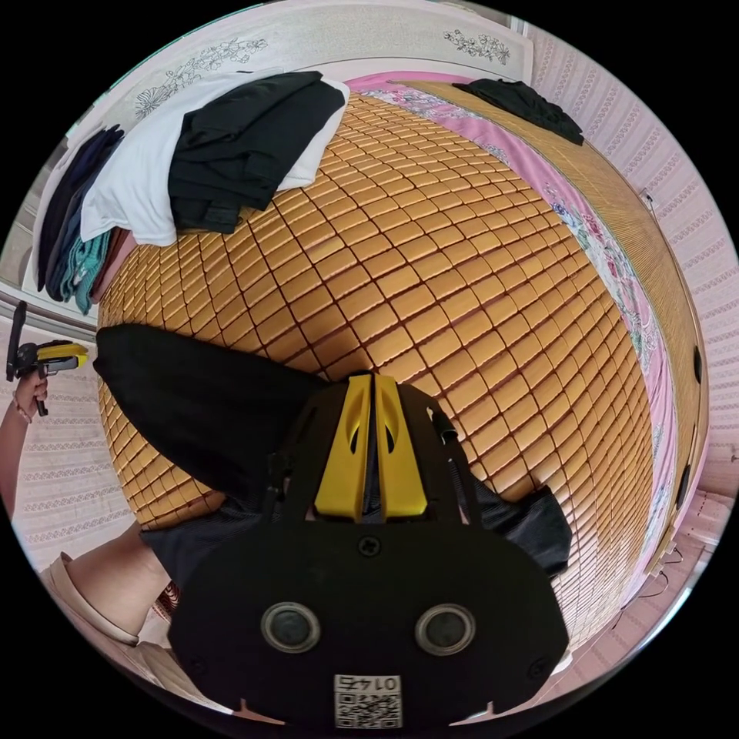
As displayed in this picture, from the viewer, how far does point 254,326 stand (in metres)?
0.18

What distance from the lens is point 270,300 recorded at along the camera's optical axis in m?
0.18

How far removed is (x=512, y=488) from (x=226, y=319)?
1.067 feet

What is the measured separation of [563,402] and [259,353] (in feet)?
0.99

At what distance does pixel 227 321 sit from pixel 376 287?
15.1 centimetres

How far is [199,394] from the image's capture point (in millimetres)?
179

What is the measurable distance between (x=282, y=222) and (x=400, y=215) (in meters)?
0.13

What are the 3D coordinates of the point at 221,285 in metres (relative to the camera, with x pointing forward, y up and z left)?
(0.190, 0.099, 0.164)

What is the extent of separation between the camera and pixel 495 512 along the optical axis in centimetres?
15.2

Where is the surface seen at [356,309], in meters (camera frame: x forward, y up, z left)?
(0.180, 0.058, 0.013)

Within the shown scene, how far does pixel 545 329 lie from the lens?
0.569 ft

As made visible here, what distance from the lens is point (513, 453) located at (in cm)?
16.5

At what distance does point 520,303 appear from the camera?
0.18 m

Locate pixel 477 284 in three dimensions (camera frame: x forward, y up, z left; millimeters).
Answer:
(179, 87, -101)

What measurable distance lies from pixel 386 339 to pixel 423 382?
0.154 feet

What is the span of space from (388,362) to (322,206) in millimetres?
190

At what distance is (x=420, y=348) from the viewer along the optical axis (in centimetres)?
17.6

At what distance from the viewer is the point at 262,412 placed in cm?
17.5
